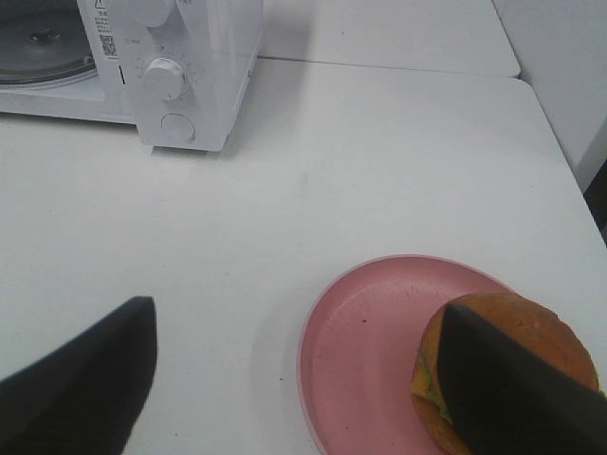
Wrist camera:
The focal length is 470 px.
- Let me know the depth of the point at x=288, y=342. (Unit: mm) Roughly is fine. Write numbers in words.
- three hundred eighty-nine millimetres
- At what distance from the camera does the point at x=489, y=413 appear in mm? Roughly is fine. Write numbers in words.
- ninety-three millimetres
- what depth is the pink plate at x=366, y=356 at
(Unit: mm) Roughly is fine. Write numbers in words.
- three hundred seventy-five millimetres
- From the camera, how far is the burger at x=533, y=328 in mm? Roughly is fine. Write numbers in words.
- two hundred eighty-four millimetres
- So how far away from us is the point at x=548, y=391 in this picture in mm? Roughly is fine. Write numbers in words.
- eighty millimetres
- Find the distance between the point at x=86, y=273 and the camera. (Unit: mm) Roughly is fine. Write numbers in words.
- four hundred thirty-one millimetres
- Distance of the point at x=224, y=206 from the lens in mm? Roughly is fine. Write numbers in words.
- four hundred ninety-three millimetres
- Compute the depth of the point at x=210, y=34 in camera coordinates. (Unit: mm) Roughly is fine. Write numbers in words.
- four hundred thirty-four millimetres
